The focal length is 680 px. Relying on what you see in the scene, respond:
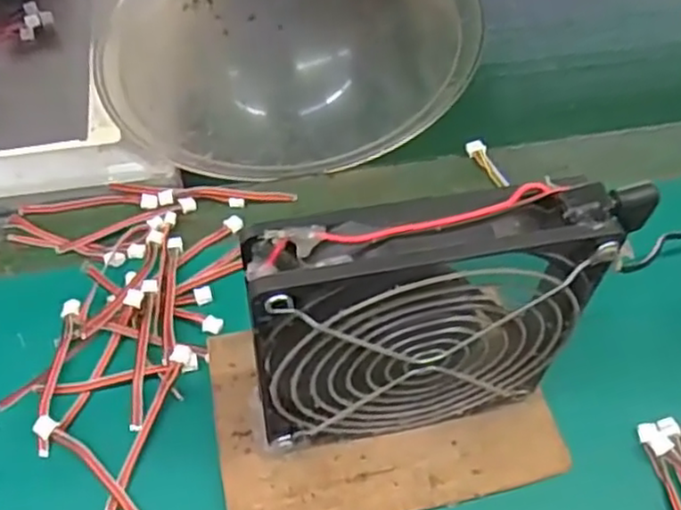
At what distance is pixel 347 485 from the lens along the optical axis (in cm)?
28.0

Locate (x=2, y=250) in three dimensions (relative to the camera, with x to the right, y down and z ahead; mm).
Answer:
(-179, -3, 359)

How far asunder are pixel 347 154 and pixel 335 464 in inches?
6.93

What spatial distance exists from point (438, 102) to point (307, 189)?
0.09 meters

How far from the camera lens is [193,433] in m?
0.30

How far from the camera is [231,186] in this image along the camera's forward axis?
384mm

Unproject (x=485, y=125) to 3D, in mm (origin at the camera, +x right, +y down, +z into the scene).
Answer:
(102, -91, 476)

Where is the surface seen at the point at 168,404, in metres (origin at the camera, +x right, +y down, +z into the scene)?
(-0.077, 0.067, 0.305)

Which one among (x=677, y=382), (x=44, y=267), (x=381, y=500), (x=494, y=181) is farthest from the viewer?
(x=494, y=181)

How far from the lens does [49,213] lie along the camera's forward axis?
0.37 meters

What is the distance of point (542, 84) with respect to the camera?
17.80 inches

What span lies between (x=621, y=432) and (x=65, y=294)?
270 mm

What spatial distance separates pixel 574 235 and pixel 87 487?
218 millimetres

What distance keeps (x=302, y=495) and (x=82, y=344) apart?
0.13 m

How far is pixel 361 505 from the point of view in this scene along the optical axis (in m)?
0.28

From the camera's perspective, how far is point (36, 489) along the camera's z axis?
28.4cm

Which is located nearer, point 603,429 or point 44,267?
point 603,429

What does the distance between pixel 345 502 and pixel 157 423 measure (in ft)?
0.29

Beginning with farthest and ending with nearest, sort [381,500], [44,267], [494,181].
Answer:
1. [494,181]
2. [44,267]
3. [381,500]

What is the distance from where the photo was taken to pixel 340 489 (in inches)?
11.01

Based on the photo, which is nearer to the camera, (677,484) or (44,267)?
(677,484)

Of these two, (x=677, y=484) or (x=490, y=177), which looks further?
(x=490, y=177)

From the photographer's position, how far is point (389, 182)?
0.39m
